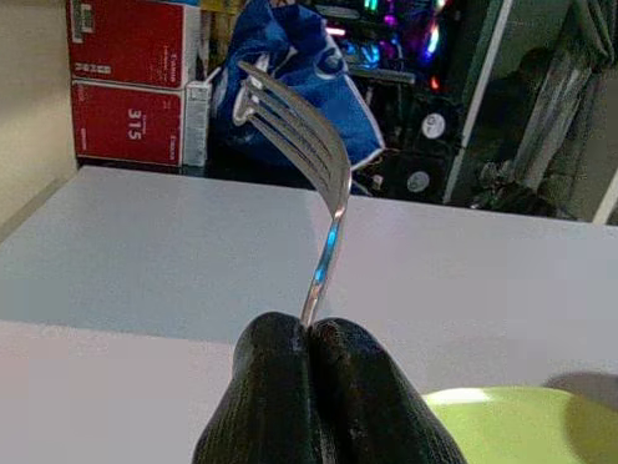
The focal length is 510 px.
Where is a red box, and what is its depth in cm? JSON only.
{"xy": [122, 121], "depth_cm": 69.6}
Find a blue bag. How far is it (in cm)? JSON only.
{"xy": [285, 40], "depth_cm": 74.3}
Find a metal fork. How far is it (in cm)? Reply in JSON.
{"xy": [302, 134], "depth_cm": 12.2}
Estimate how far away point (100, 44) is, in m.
0.65
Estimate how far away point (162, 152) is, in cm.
71.9
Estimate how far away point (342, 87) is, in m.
0.78
